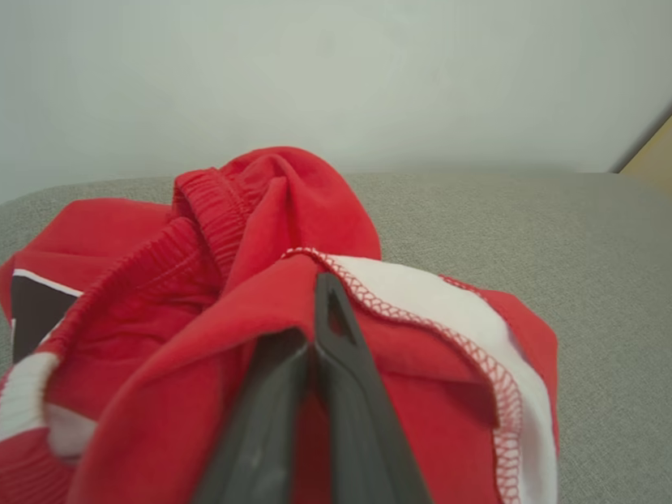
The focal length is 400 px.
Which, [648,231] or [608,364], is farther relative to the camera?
[648,231]

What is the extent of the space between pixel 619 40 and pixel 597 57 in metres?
0.035

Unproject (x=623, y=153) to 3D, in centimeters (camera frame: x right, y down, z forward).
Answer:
(54.5, -18.7, 74.5)

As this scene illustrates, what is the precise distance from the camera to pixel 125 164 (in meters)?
0.410

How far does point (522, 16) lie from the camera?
17.92 inches

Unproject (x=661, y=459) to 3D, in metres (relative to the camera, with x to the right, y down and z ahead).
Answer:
(0.187, 0.119, 0.212)

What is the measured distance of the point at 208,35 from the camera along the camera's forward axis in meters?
0.355

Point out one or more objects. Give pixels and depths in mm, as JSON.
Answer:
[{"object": "grey upholstered seat", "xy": [659, 293], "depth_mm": 345}]

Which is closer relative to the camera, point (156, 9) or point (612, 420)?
point (612, 420)

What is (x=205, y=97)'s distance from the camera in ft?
1.289

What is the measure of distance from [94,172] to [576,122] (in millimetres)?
683

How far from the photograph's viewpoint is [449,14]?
0.425 meters

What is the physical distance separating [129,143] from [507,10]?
1.418 feet

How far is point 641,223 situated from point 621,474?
356mm

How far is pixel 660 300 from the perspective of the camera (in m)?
0.337

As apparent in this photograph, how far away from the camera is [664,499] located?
0.635ft

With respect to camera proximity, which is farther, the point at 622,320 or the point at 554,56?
the point at 554,56

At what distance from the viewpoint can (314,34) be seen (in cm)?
39.1
